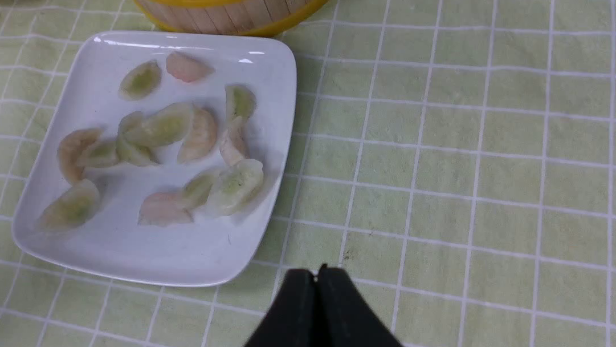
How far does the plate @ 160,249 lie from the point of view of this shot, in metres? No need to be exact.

0.44

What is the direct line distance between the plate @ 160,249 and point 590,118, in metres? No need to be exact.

0.37

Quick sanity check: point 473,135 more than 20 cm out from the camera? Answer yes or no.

Yes.

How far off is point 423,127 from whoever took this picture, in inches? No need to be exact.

17

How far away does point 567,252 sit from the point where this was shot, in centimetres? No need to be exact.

38

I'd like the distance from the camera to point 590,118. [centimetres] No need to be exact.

42

